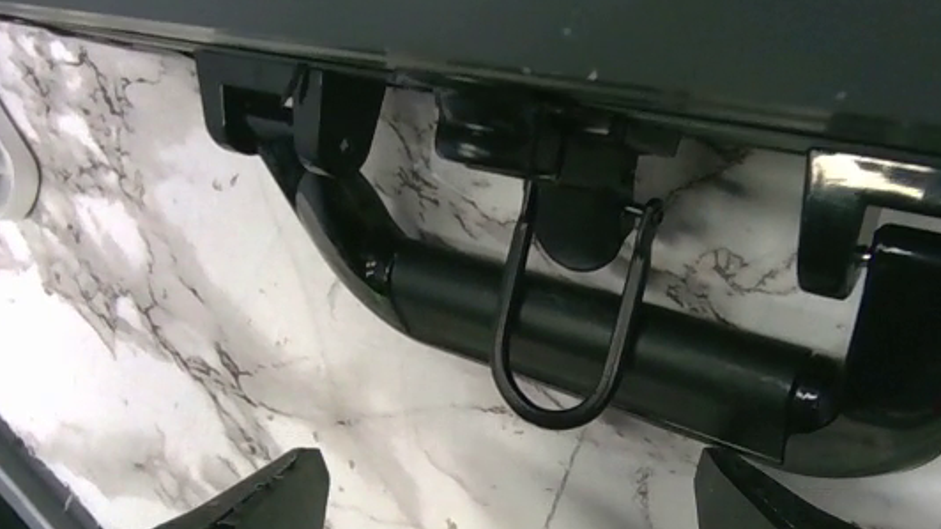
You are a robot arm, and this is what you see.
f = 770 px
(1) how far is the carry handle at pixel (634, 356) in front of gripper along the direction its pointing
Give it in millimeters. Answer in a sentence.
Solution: Along the gripper's pointing direction, the carry handle at pixel (634, 356) lies ahead of the fingertips by 11 mm.
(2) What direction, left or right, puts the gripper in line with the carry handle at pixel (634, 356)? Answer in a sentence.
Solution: With the gripper as reference, the carry handle at pixel (634, 356) sits to the right.
